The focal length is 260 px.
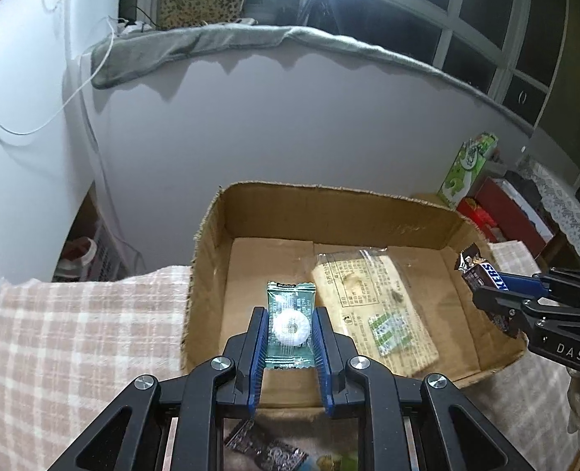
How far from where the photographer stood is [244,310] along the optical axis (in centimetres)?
19.4

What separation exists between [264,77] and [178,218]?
0.429 m

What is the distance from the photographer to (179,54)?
36.4cm

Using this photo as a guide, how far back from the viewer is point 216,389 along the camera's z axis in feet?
0.215

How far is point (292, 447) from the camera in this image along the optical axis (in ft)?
0.404

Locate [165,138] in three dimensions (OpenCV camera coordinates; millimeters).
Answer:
(-276, -219, 492)

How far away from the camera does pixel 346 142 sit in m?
0.616

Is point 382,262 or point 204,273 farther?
point 382,262

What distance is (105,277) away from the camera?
22.71 inches

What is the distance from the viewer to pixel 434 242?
261 mm

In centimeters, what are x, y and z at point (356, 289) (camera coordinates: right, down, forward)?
(4.8, 3.8, 17.7)

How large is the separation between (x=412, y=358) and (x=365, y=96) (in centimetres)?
57.4

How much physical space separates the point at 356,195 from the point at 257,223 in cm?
9.4

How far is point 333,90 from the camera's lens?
1.657ft

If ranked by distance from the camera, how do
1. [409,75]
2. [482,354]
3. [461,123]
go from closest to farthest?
1. [482,354]
2. [409,75]
3. [461,123]

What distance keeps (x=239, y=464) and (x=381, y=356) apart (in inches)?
4.79

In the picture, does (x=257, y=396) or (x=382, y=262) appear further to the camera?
(x=382, y=262)
